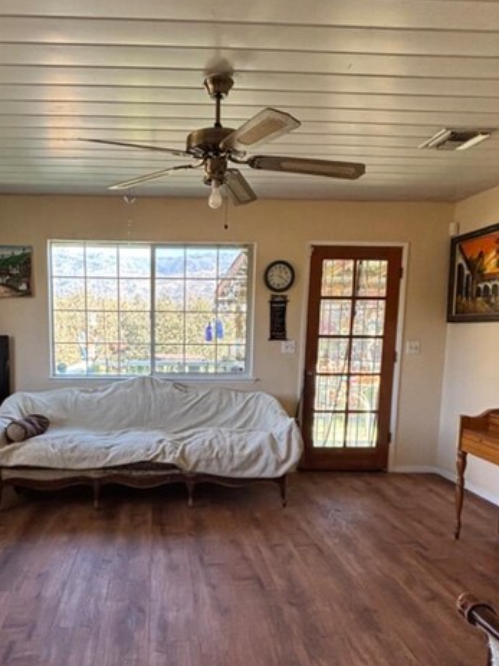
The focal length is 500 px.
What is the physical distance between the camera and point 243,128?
6.97 ft

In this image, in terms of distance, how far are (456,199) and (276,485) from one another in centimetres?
301

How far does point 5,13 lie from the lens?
182cm

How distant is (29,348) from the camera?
170 inches

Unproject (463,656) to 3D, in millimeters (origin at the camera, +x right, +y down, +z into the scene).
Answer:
(887, 1374, 2116)

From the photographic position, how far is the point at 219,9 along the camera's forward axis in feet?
6.29

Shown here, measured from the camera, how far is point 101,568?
260cm

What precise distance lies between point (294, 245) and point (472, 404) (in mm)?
2077

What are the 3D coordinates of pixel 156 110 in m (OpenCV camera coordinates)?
(-0.52, -1.16, 2.72)

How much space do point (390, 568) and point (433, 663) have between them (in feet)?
2.72

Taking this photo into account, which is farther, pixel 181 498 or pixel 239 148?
pixel 181 498

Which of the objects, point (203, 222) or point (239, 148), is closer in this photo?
point (239, 148)

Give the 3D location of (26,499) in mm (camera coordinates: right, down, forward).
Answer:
(-1782, 1335, 3614)

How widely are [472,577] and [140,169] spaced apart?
3394 mm

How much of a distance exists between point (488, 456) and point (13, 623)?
286cm

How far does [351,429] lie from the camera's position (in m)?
4.92

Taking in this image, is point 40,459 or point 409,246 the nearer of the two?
point 40,459

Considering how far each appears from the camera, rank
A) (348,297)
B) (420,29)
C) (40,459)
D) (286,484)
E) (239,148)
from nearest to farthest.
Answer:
(420,29) → (239,148) → (40,459) → (286,484) → (348,297)

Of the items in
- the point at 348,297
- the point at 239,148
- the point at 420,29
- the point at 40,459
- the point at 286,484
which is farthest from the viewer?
the point at 348,297

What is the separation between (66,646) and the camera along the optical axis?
1.92 m

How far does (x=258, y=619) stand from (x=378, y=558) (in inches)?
40.9

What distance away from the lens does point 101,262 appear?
451 centimetres

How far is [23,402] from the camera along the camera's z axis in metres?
3.99
